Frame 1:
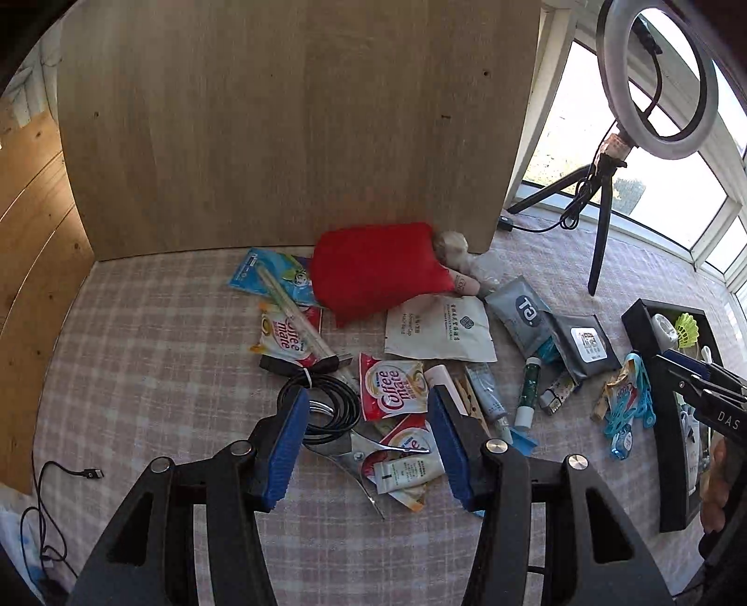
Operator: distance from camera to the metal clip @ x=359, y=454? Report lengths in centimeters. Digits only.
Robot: 18.0
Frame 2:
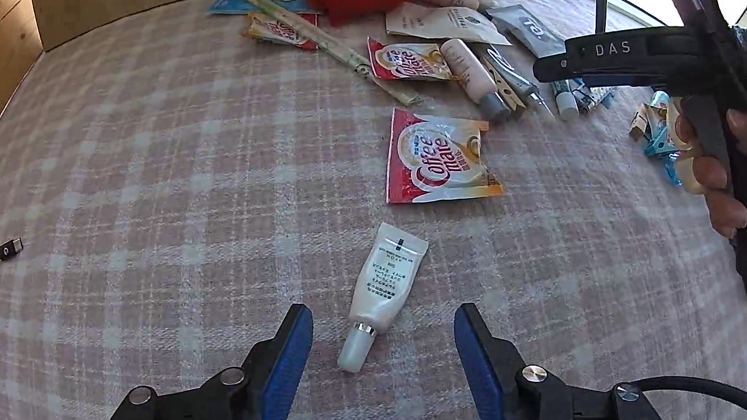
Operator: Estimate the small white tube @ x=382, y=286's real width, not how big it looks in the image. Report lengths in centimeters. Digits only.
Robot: 2.0
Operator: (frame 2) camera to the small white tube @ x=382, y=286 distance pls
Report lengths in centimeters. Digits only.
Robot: 13.9
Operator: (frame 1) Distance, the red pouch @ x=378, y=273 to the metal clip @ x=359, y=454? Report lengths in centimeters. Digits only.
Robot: 14.5
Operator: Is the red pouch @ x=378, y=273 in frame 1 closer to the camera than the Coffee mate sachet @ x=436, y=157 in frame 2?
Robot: no
